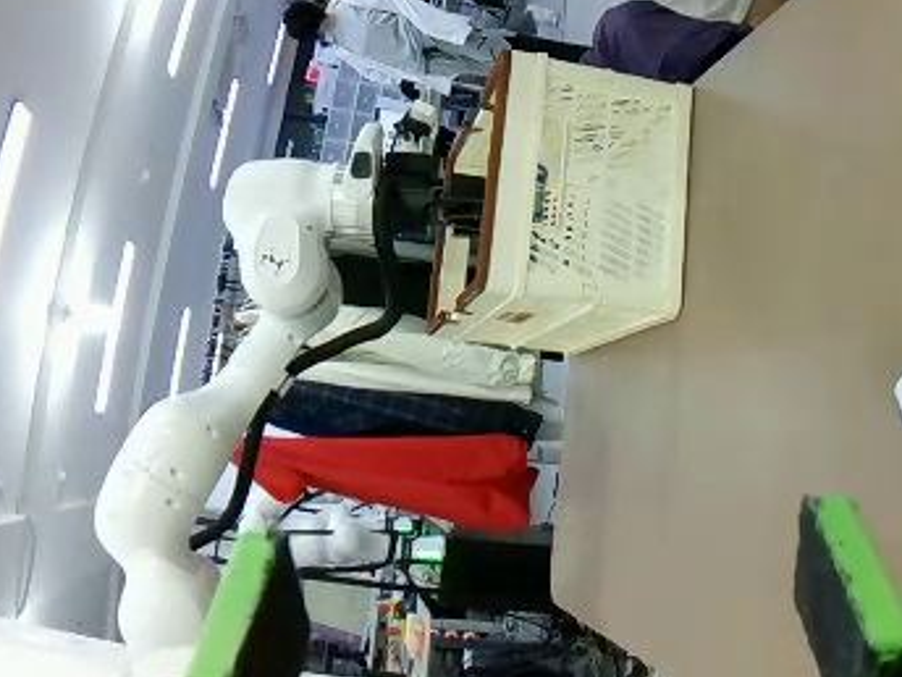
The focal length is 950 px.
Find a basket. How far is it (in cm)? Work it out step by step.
Location: (572, 266)
Edge pixels: (484, 196), (682, 218)
Apparent size = sqrt((682 - 484)**2 + (218 - 196)**2) = 199 px
True size ~ 20.1 cm
Distance = focal length * true size / apparent size = 950 * 20.1 / 199 = 96.0 cm
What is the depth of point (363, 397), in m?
2.236
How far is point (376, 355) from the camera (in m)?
2.142
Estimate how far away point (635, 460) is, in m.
0.987
